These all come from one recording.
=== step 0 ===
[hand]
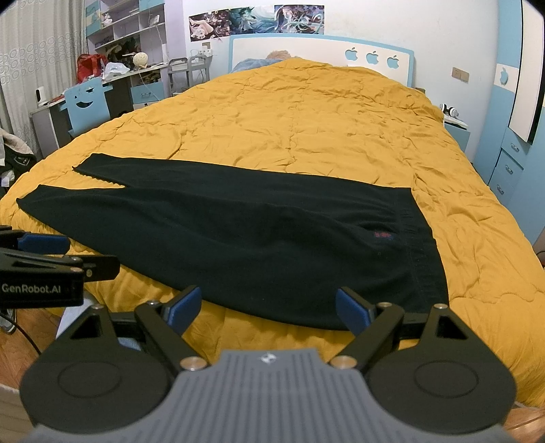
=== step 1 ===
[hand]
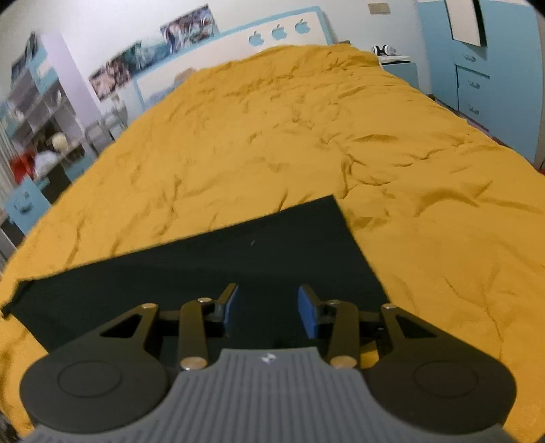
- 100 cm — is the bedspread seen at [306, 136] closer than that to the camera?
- yes
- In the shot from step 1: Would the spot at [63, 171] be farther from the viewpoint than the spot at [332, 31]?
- yes
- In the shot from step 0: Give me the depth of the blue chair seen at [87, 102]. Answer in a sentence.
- The camera is 153.0 cm from the blue chair seen at [87, 102].
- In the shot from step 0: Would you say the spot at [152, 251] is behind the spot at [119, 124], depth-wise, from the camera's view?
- no
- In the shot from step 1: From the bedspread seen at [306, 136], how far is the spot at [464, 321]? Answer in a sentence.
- That's roughly 44.9 cm.
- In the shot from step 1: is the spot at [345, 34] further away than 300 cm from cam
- no
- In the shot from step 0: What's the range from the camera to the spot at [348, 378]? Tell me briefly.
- About 5.1 cm.
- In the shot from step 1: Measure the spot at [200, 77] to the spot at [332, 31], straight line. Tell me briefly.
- Somewhere around 103.4 cm.
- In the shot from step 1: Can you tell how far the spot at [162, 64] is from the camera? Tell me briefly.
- Roughly 160.0 cm.
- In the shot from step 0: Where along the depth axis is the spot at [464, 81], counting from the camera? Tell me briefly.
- Approximately 142.0 cm.
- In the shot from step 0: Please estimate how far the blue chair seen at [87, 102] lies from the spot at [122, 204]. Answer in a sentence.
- They're about 196.1 cm apart.
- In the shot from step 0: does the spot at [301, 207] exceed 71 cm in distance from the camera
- no
